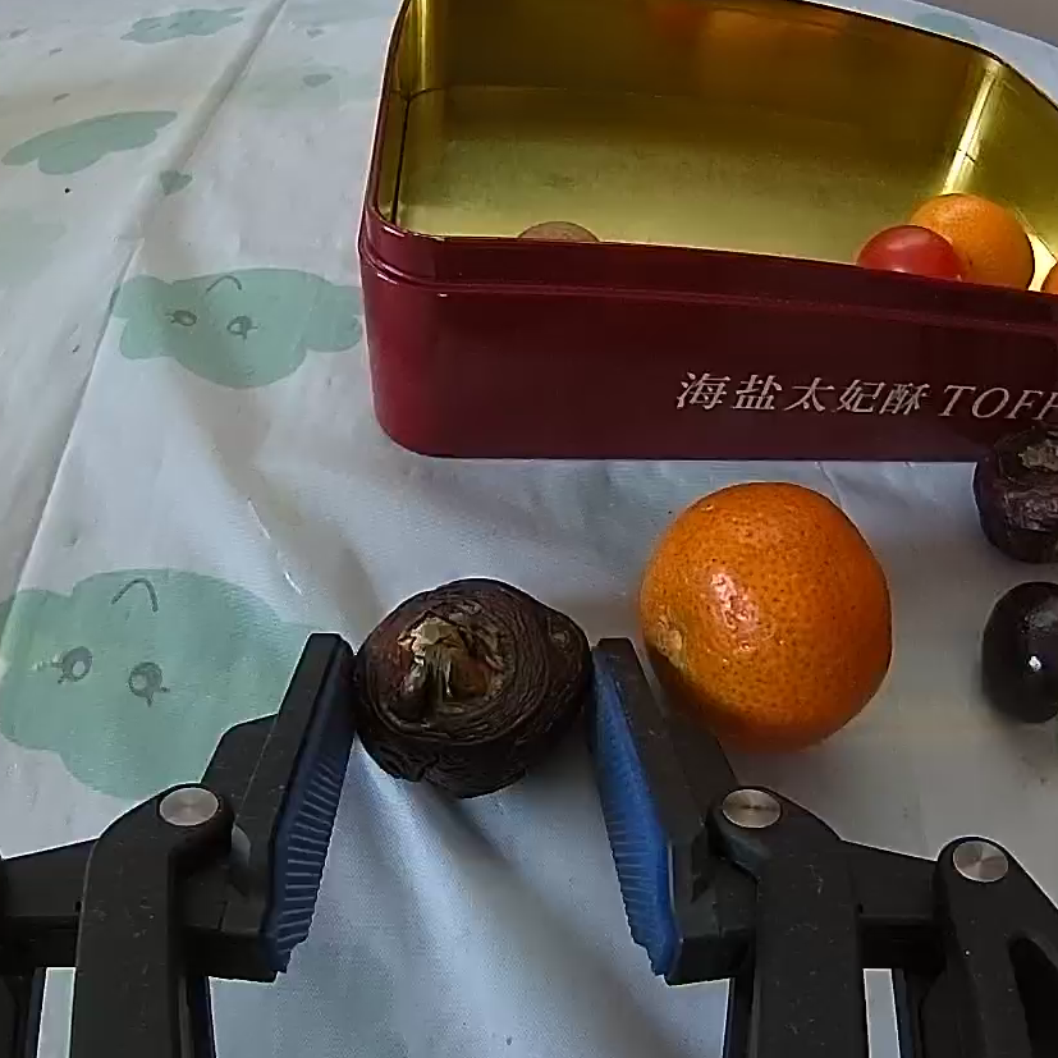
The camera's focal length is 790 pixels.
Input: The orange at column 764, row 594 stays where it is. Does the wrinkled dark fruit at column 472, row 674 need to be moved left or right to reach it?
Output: right
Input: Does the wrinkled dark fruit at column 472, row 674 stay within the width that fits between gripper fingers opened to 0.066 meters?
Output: Yes
